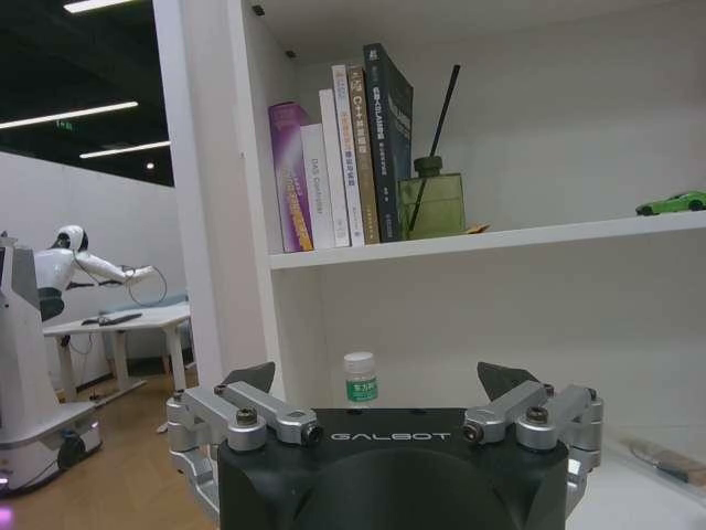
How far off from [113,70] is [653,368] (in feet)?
20.101

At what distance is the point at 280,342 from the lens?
21.91 inches

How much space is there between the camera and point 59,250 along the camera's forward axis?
2648mm

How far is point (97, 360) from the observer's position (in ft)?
13.359

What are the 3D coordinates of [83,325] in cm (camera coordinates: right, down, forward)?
(-198.6, 39.7, 316.5)

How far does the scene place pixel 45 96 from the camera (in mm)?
6137

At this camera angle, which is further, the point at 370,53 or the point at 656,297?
the point at 656,297

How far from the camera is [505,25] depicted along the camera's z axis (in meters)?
0.677

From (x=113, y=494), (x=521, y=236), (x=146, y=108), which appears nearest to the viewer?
(x=521, y=236)

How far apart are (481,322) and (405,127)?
34.9 cm

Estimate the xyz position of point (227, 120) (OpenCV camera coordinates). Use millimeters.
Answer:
(-233, -276, 797)

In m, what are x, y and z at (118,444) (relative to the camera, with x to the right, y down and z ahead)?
(-1.479, 1.090, 2.709)

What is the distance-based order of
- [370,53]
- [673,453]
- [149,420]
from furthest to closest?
[149,420], [673,453], [370,53]

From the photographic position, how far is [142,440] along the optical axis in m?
2.728

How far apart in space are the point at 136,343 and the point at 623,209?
4445 mm

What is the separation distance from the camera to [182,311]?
335.6 centimetres

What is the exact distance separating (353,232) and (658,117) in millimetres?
522

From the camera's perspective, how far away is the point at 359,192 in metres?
0.572

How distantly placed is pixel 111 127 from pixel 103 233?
3065 millimetres

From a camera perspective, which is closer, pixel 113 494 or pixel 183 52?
pixel 183 52

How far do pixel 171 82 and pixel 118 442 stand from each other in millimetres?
2663

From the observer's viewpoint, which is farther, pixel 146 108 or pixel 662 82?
pixel 146 108

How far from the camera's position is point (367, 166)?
56.7 cm
